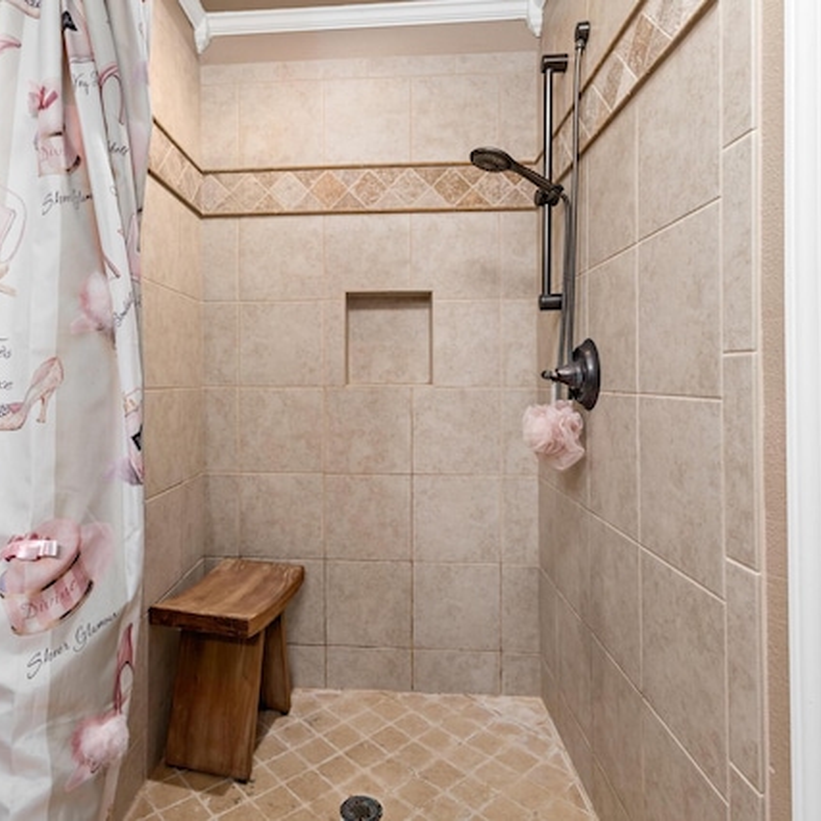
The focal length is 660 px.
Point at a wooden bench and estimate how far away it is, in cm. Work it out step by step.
Location: (227, 662)
Endpoints: (206, 771), (248, 562)
Size in the image = sqrt((248 - 206)^2 + (771 - 562)^2) = 213 px
Physical size: about 45.0 cm
Distance = focal length * physical size / size in the image = 660 * 45.0 / 213 = 139.4 cm
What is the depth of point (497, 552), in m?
1.672
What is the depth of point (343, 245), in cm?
168.7
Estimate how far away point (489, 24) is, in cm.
156.7
